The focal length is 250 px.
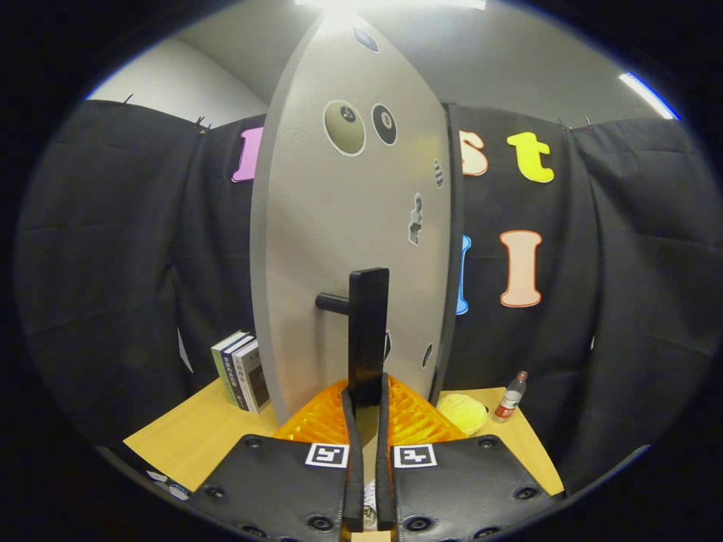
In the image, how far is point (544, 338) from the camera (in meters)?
0.56

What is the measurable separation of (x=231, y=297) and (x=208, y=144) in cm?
64.2

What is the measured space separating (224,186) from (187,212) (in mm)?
192

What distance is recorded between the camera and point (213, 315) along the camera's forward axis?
710 mm

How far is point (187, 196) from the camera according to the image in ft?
2.23

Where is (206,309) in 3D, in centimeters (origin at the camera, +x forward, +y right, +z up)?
(71.2, -52.8, -14.0)

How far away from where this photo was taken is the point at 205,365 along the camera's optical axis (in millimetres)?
747

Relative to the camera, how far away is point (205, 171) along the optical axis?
66.0 centimetres

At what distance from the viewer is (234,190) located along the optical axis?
65.1cm

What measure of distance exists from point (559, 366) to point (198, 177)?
142.5 cm

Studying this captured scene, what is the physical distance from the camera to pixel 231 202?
0.66m

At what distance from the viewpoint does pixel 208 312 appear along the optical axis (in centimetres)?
71.2

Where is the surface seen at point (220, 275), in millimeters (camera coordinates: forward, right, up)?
(689, -445, -13)

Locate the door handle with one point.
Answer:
(367, 335)

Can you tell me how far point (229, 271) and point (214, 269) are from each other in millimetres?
66
